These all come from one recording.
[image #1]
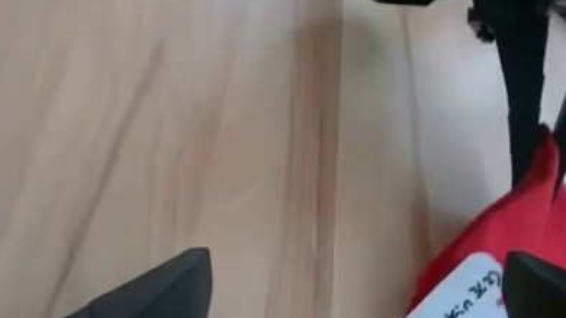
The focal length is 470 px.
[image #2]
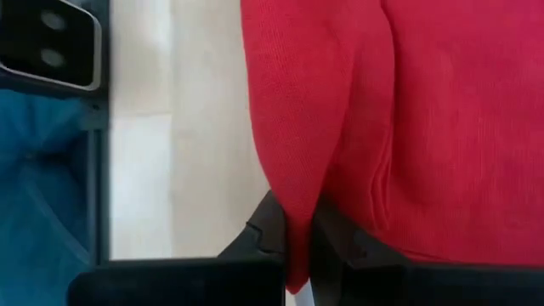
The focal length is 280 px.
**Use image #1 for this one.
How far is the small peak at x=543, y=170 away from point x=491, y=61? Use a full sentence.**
The distance from the small peak at x=543, y=170 to point x=491, y=61 is 14.2 cm.

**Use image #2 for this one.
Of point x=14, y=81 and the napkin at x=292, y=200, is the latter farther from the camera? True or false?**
False.

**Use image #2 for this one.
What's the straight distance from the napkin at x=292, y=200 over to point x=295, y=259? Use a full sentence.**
Measured point to point, the napkin at x=292, y=200 and point x=295, y=259 are 1.9 cm apart.

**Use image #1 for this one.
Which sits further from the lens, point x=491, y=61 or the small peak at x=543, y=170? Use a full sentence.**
Ranking the small peak at x=543, y=170 and point x=491, y=61 by depth, the farther comes out as point x=491, y=61.

